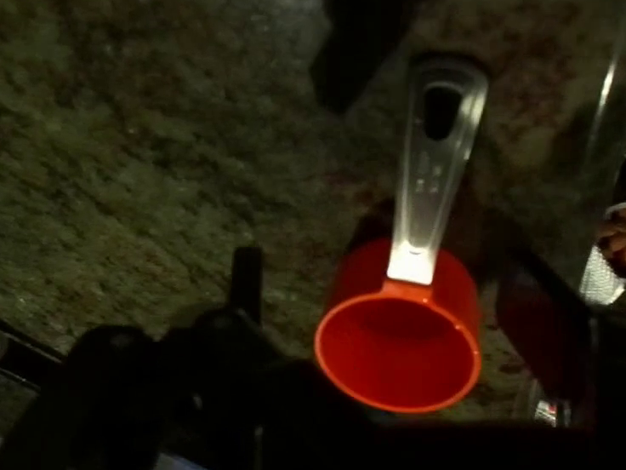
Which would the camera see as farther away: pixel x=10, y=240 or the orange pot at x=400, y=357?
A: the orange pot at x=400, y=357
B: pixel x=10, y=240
B
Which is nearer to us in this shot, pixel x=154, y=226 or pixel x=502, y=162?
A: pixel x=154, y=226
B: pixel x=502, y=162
B
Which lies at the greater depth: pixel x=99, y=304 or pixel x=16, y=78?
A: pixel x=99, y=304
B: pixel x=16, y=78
A
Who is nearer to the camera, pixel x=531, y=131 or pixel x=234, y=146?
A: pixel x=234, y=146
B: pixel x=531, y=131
B
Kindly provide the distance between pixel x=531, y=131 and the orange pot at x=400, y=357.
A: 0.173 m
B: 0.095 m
B
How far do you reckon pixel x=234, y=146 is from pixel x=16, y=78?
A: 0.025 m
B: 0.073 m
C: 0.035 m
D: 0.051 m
B
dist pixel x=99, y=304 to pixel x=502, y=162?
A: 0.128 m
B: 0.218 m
B
